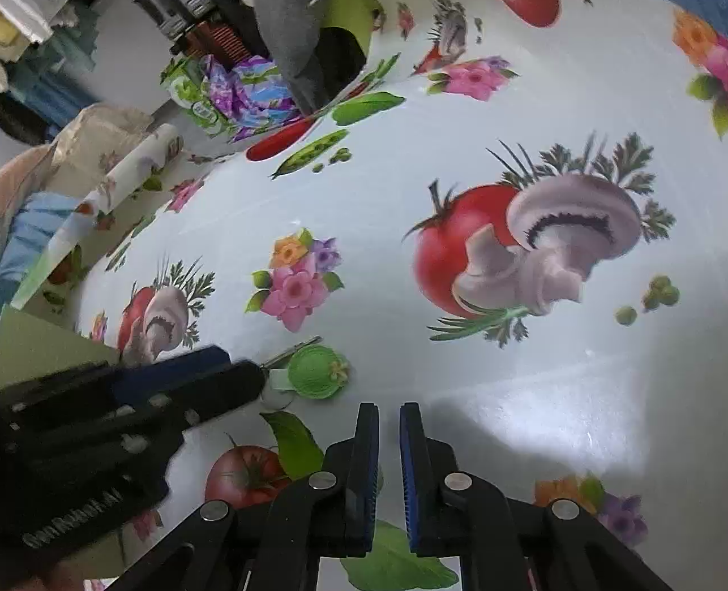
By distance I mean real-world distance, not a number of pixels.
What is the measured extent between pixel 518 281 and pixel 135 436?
0.14 m

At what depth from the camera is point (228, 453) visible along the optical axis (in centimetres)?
15.4

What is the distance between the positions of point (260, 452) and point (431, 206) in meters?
0.14

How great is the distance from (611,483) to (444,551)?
6.3cm

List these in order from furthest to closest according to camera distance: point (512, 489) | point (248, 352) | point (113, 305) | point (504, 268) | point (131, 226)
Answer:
1. point (131, 226)
2. point (113, 305)
3. point (248, 352)
4. point (504, 268)
5. point (512, 489)

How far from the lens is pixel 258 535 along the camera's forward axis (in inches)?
2.39

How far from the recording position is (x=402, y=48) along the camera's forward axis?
13.73 inches

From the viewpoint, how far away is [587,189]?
4.54 inches

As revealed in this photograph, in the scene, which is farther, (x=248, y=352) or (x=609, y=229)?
(x=248, y=352)

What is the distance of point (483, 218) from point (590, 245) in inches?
1.94

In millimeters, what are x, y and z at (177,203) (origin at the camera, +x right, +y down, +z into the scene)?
(-163, -82, 266)

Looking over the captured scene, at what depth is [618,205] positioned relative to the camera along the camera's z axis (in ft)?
0.34

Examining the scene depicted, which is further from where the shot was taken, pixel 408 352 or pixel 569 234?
pixel 408 352

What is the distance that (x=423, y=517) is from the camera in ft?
0.22

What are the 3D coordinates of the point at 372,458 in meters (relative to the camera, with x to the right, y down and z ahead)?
(0.002, 0.045, 0.089)

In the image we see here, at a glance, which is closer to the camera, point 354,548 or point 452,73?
point 354,548

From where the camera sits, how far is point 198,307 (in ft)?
0.66

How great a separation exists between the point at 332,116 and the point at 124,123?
72.8cm

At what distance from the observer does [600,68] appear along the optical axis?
10.6 cm

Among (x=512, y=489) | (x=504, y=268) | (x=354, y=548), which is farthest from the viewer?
(x=504, y=268)

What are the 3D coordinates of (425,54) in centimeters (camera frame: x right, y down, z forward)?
(5.9, -25.2, 29.3)

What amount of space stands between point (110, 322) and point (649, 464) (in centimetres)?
36.7

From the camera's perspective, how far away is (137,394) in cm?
11.8
